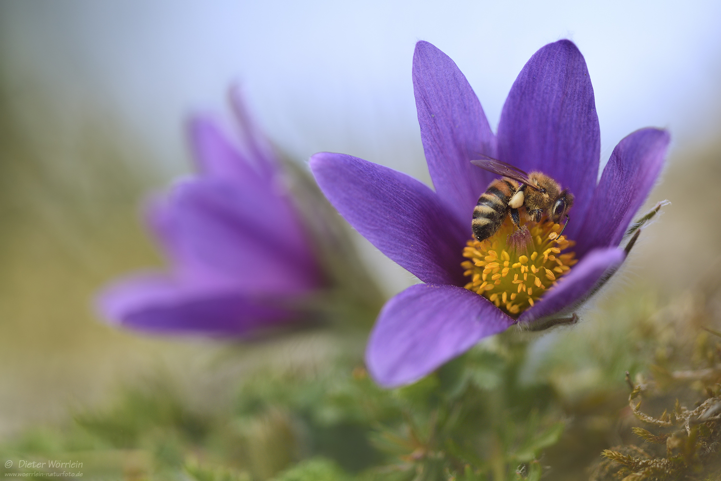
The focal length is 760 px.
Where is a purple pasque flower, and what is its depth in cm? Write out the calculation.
Pixel: (446, 210)
Opposite edges: (366, 355), (593, 101)
Size in pixels = √((593 - 366)² + (355 - 101)²) = 341 px
Physical size ≈ 4.0 cm
Distance = focal length · physical size / size in pixels = 760 · 4.0 / 341 = 8.9 cm
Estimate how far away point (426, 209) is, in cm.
9.2
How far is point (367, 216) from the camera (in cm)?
8.6
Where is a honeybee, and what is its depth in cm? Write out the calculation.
Pixel: (516, 197)
Opposite edges: (476, 204), (572, 194)
Size in pixels = √((572 - 476)² + (204 - 194)²) = 97 px
Physical size ≈ 1.2 cm
Distance = focal length · physical size / size in pixels = 760 · 1.2 / 97 = 9.4 cm
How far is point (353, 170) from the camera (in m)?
0.086
